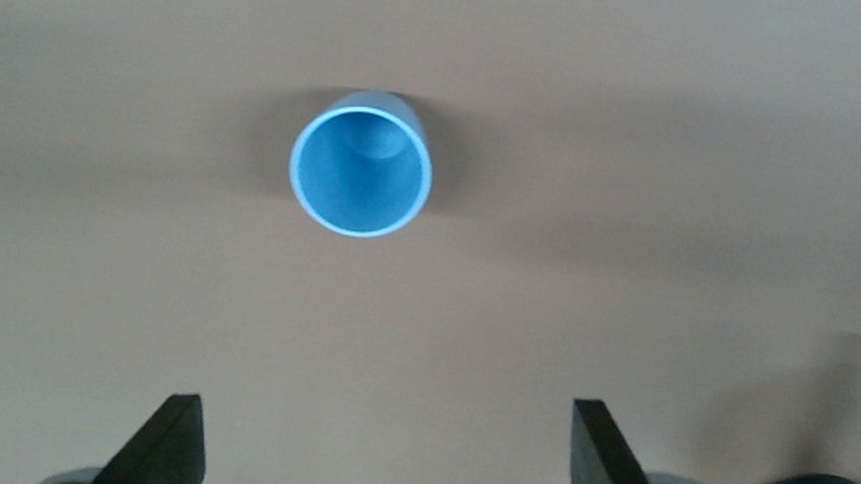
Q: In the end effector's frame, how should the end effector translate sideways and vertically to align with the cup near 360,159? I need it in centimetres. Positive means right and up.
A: (-4.0, 4.5)
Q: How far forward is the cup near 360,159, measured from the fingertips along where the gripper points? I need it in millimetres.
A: 297
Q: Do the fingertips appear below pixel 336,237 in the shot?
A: yes
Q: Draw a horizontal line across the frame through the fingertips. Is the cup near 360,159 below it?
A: no
